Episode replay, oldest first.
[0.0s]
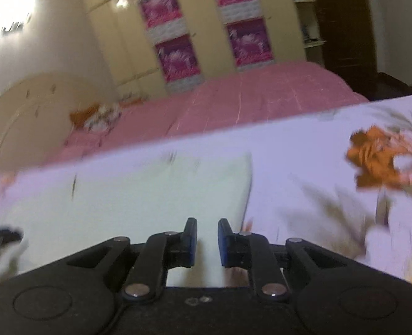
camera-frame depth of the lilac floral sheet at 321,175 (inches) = 8.6
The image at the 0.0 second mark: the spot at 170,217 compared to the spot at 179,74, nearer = spot at 170,217
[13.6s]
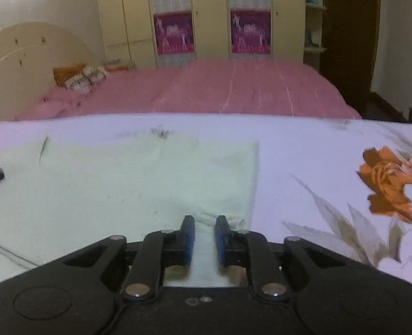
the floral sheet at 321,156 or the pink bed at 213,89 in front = floral sheet
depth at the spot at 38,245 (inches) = 6.0
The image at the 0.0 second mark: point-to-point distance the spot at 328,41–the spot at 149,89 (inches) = 91.6
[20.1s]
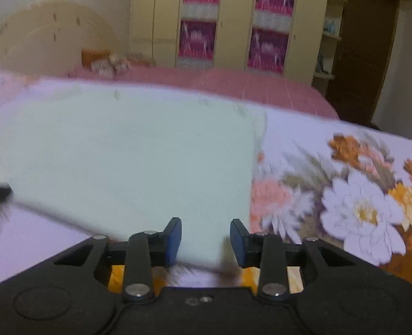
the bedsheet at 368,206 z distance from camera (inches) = 9.0
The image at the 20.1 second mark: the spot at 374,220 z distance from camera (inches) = 8.3
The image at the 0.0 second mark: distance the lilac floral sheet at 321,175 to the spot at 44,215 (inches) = 15.7
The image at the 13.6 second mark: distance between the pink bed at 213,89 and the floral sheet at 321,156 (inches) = 41.4
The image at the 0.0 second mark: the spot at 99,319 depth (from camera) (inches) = 1.6
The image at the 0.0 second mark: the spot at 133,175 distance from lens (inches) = 12.6
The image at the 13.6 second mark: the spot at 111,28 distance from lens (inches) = 82.4
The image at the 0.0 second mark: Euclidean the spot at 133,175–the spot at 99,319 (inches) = 11.5
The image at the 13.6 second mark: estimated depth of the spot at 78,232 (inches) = 6.1
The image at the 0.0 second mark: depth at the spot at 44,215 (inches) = 12.1
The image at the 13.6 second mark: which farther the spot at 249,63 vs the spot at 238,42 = spot at 238,42
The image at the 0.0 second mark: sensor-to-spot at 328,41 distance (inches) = 92.2
